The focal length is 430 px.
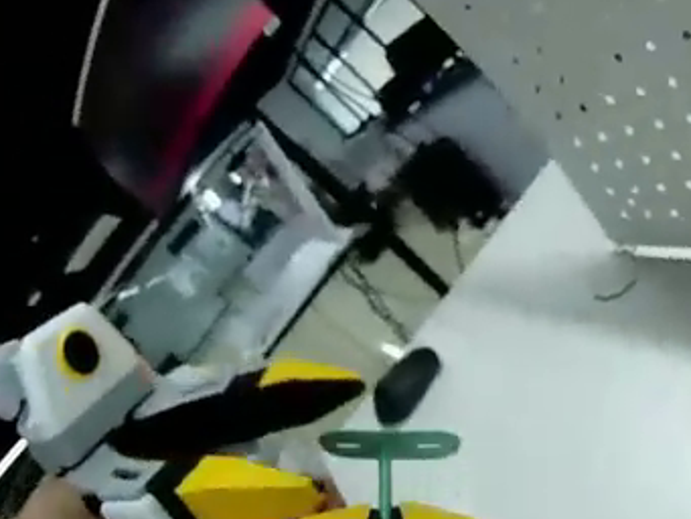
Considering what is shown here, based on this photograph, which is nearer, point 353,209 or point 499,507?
point 499,507

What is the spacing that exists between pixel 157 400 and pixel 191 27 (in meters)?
0.583

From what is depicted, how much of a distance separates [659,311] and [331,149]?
17.887 ft

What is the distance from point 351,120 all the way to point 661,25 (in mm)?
5615

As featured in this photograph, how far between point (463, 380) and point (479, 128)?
7.109ft

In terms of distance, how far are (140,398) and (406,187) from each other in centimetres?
262.3

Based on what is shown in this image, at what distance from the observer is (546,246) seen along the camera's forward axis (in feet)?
1.500

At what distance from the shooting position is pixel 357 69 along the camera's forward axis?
5.131 metres

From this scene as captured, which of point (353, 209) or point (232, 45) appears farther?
point (353, 209)

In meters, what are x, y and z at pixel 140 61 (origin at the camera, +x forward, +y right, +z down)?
(0.647, -0.368, -0.358)

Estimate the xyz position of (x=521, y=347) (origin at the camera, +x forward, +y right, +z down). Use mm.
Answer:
(371, 164, 81)

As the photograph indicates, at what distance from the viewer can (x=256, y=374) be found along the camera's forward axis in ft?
0.681

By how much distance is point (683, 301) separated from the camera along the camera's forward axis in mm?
248

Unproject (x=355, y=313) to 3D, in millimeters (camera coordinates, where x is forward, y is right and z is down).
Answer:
(2652, 62, 333)

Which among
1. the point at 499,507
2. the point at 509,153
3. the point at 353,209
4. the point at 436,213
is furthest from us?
the point at 436,213

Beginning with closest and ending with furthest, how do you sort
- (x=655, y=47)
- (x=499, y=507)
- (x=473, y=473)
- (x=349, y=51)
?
(x=655, y=47) → (x=499, y=507) → (x=473, y=473) → (x=349, y=51)

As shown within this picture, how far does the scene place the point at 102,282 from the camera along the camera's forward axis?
18.214ft

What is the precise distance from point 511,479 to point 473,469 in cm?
4.3

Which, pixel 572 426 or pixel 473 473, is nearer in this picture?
pixel 572 426

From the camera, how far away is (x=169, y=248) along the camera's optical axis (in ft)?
18.012

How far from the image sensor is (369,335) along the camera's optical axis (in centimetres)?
262.1

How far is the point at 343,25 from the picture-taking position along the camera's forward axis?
4.830 metres

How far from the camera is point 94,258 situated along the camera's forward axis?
4982 millimetres
